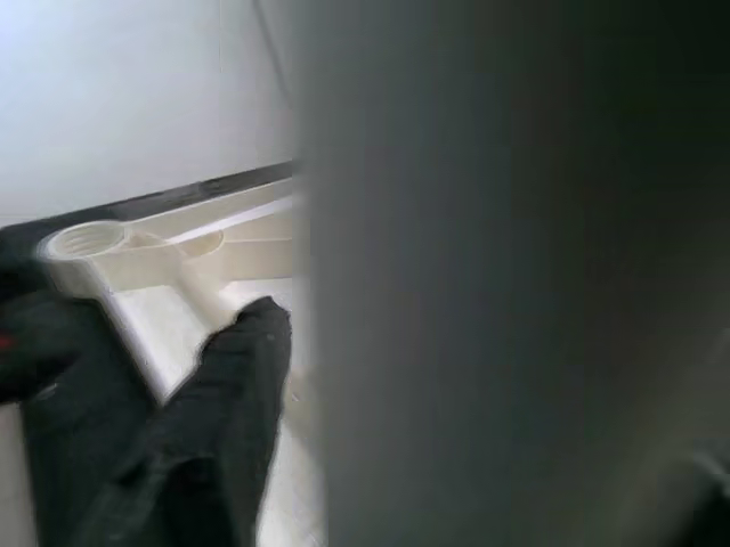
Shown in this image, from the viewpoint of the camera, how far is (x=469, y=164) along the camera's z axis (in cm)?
10.9

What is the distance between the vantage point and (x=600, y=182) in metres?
0.098

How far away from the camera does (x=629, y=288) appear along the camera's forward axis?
4.07 inches

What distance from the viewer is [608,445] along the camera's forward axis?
0.119 metres

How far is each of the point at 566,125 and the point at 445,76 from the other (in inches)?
1.19

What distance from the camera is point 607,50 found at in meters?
0.090

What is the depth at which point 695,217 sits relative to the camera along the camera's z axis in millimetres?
96

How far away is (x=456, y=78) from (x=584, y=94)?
28 millimetres

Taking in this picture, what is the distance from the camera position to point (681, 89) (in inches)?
3.39

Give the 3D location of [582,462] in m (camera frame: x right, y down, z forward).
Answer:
(0.056, 0.050, 0.119)

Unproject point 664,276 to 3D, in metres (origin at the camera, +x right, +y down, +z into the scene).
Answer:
(0.065, 0.002, 0.101)

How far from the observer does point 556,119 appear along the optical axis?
0.320ft

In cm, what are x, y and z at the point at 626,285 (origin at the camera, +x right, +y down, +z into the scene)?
(5.8, 0.4, 10.3)

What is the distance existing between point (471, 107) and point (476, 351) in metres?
0.059

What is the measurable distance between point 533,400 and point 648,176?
0.189 ft

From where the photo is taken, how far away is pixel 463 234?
11.2 cm

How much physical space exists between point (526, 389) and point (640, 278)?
3.7 centimetres

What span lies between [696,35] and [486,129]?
4.0cm
